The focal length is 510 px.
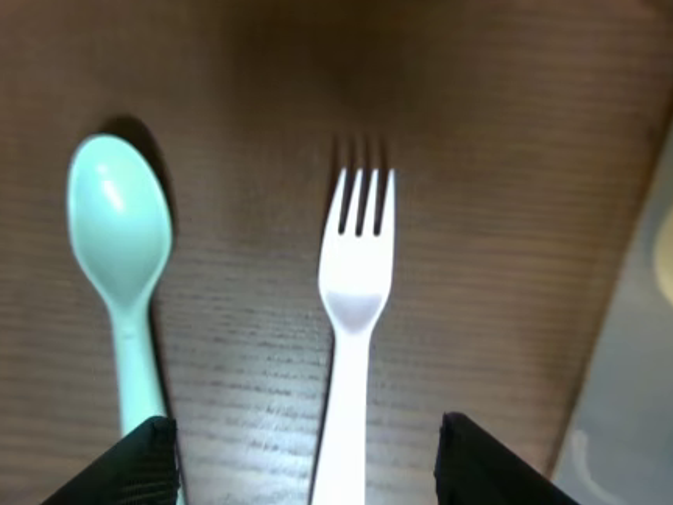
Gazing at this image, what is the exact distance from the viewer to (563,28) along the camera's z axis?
0.17 metres

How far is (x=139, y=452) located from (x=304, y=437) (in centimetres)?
12.5

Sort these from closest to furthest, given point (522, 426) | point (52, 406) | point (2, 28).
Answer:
1. point (2, 28)
2. point (52, 406)
3. point (522, 426)

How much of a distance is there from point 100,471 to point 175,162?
118 mm

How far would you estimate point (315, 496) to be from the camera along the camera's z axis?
0.20m

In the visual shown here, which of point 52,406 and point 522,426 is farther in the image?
point 522,426

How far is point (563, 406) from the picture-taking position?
0.20 metres

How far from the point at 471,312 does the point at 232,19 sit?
0.426 feet

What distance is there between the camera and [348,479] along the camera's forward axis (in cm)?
19.6

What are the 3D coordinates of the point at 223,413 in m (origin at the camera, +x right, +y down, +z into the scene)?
(-0.043, 0.061, 0.187)

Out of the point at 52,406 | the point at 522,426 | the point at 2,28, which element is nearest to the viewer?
the point at 2,28

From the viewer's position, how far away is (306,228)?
0.579ft

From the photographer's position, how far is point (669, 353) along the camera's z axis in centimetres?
20.1

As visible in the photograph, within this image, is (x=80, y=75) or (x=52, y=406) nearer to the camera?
(x=80, y=75)

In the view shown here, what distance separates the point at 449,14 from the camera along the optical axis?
0.17m

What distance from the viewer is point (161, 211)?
162mm

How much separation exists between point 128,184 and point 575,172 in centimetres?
15.2

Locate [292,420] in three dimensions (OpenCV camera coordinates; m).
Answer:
(-0.017, 0.064, 0.190)

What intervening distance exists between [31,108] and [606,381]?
229 millimetres

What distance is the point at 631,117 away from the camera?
0.595 feet

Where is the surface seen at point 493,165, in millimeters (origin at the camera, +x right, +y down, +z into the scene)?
(53, -30, 180)

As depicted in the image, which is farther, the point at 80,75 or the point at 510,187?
the point at 510,187

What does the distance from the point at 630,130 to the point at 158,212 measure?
16.3 cm
